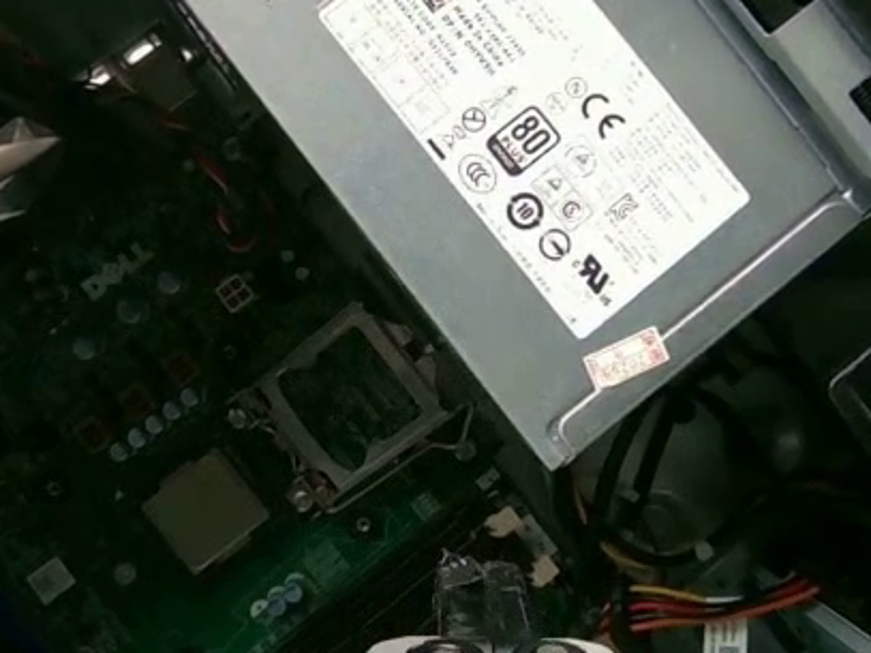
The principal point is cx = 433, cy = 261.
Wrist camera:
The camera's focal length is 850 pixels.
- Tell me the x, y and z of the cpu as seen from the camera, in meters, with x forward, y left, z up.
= (0.285, 0.078, -0.084)
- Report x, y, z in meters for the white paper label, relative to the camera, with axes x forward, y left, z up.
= (0.159, -0.019, 0.026)
